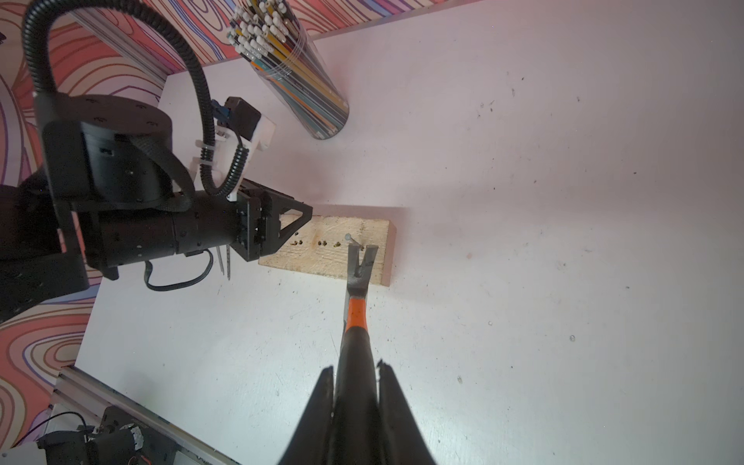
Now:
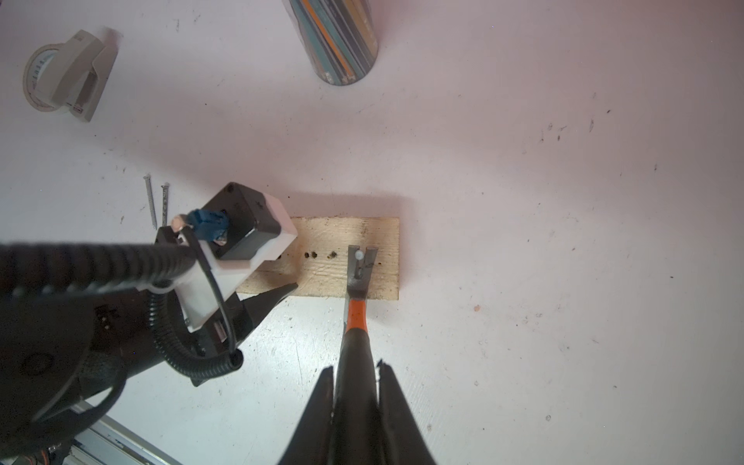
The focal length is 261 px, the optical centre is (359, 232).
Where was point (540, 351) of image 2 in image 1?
[537, 275]
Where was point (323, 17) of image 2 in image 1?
[302, 97]
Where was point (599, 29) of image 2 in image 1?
[493, 36]
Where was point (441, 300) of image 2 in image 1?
[436, 258]
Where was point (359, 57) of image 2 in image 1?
[336, 116]
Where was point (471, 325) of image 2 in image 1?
[467, 271]
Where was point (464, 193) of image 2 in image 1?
[431, 173]
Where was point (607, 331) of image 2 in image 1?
[592, 237]
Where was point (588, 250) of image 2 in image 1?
[546, 178]
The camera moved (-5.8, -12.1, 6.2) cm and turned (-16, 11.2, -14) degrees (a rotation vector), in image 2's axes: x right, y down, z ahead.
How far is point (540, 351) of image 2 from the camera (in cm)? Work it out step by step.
Match in image 1: (537, 275)
Lens distortion: small, but non-square pixels can throw off triangulation
Depth ≈ 27.8 cm
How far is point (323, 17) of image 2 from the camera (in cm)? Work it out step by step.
Match in image 1: (302, 97)
Lens distortion: small, but non-square pixels can throw off triangulation
Depth ≈ 23.1 cm
